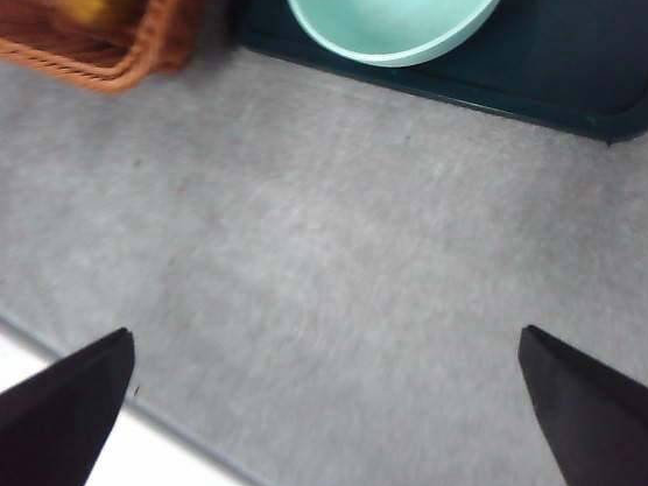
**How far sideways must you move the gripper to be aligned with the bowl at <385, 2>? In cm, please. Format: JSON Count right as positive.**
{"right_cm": 3.4}

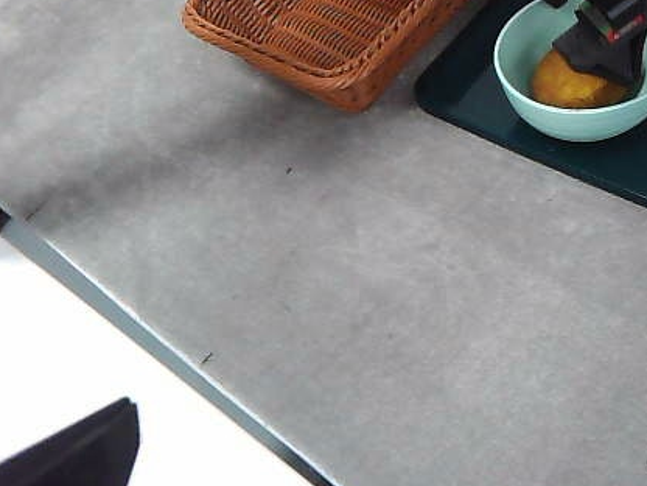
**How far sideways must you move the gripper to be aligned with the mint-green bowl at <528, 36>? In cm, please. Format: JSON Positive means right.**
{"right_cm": 9.2}

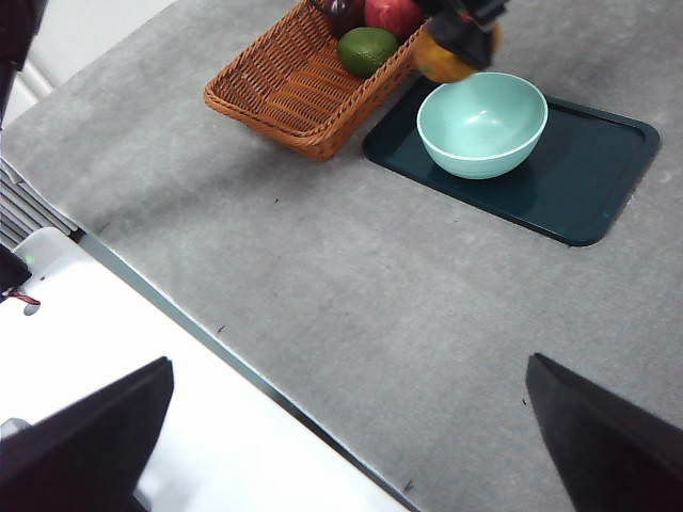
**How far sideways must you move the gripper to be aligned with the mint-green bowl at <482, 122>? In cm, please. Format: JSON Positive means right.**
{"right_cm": 14.1}

